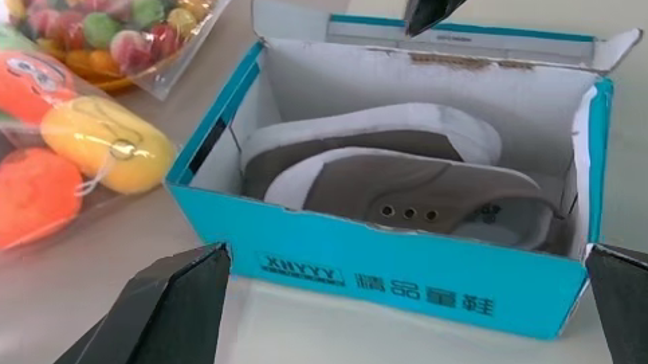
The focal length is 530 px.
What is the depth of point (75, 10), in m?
0.436
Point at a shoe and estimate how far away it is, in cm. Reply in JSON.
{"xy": [415, 128], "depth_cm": 27.9}
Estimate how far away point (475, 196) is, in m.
0.279
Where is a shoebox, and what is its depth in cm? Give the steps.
Pixel: (541, 86)
Opposite edges: (213, 106), (601, 187)
Size in pixels = sqrt((601 - 213)^2 + (187 - 106)^2) = 396 px
True size: about 21.2 cm
Depth = focal length * true size / size in pixels = 530 * 21.2 / 396 = 28.4 cm
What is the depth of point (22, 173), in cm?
33.5
